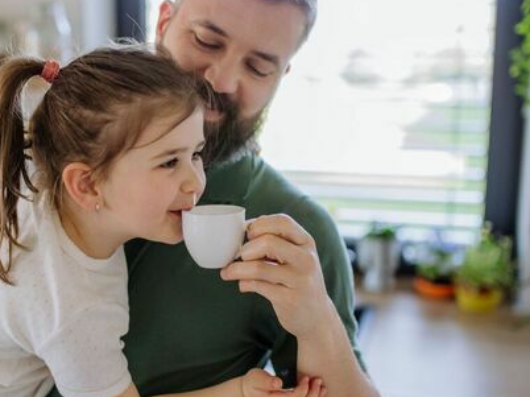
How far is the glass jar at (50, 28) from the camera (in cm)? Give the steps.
Opposite edges: (52, 1), (53, 59)
Real size: about 18.3 cm
Size in pixels = sqrt((53 - 52)^2 + (59 - 1)^2) = 58 px
Focal length: about 760 px
Depth = focal length * real size / size in pixels = 760 * 18.3 / 58 = 239.8 cm
